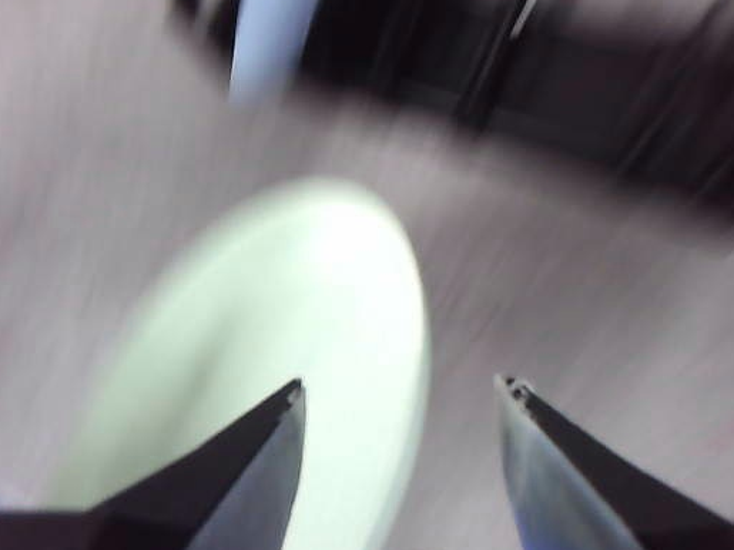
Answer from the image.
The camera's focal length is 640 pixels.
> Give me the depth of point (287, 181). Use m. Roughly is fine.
Depth: 0.48 metres.
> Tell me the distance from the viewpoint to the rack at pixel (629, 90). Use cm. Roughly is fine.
42 centimetres from the camera.
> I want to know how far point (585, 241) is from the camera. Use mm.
Around 416 millimetres.
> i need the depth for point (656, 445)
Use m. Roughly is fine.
It's 0.38 metres away.
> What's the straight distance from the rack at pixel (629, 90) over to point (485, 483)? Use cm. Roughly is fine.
Close to 27 centimetres.
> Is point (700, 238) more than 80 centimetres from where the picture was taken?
no
